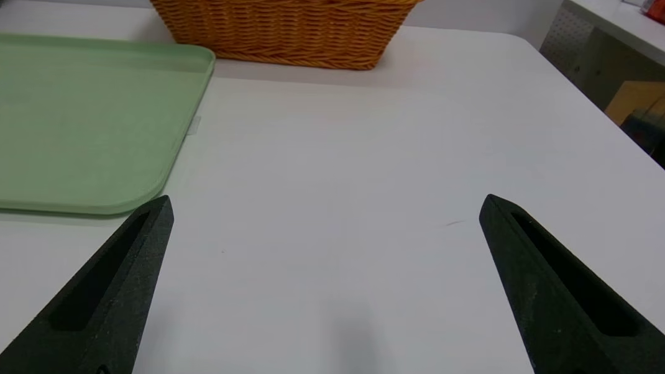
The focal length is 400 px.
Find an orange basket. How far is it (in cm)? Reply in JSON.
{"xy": [307, 32], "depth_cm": 40.7}
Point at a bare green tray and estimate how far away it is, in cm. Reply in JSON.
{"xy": [40, 121], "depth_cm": 32.7}
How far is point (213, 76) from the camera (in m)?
0.411
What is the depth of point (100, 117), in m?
0.338
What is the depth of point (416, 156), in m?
0.327
